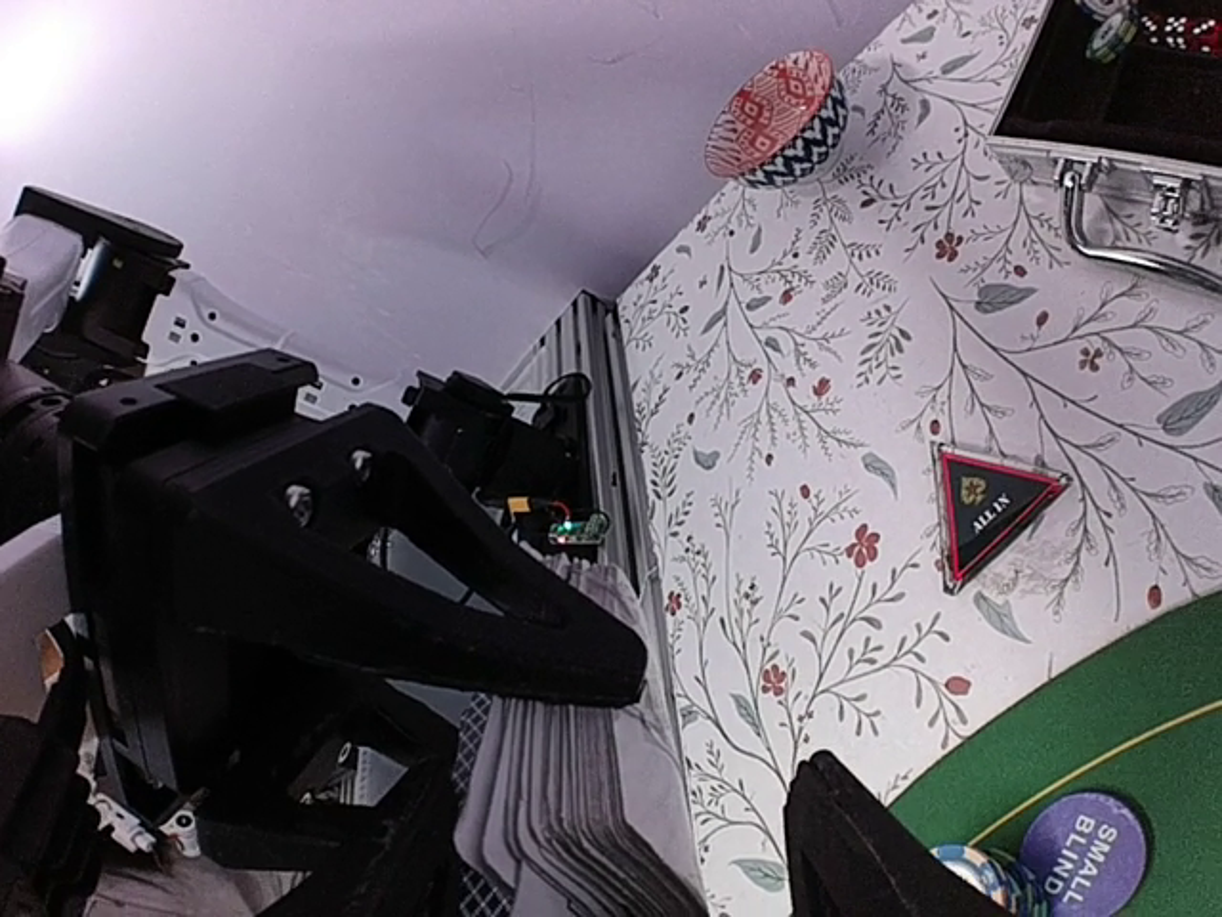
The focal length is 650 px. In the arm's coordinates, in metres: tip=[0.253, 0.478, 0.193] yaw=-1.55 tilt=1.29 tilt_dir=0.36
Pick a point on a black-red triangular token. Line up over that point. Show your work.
Black-red triangular token: at (993, 507)
Where the gripper would land: (623, 788)
Gap right in the picture ≈ 0.029 m
Gap up in the picture ≈ 0.110 m
Picture right, in the arm's axes = (cos(yaw), sin(yaw)) = (cos(-1.55), sin(-1.55)) = (0.021, -1.000)
Picture up, in the arm's axes = (-sin(yaw), cos(yaw)) = (1.000, 0.021)
Move = gap right × picture right + gap up × picture up = 0.029 × (0.021, -1.000) + 0.110 × (1.000, 0.021) = (0.111, -0.027) m
New position = tip + move = (0.253, 0.478) + (0.111, -0.027) = (0.364, 0.451) m
Length of the move = √(0.111² + (-0.027)²) = 0.114 m
Already lined up (within 0.02 m)? 0.114 ≥ 0.02, so no
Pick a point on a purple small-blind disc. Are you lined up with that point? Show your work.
Purple small-blind disc: at (1079, 851)
Where the gripper would land: (623, 788)
Gap right in the picture ≈ 0.023 m
Gap up in the picture ≈ -0.028 m
Picture right, in the arm's axes = (cos(yaw), sin(yaw)) = (cos(-1.55), sin(-1.55)) = (0.021, -1.000)
Picture up, in the arm's axes = (-sin(yaw), cos(yaw)) = (1.000, 0.021)
Move = gap right × picture right + gap up × picture up = 0.023 × (0.021, -1.000) + (-0.028) × (1.000, 0.021) = (-0.028, -0.024) m
New position = tip + move = (0.253, 0.478) + (-0.028, -0.024) = (0.225, 0.454) m
Length of the move = √((-0.028)² + (-0.024)²) = 0.037 m
Lined up (within 0.02 m)? 0.037 ≥ 0.02, so no
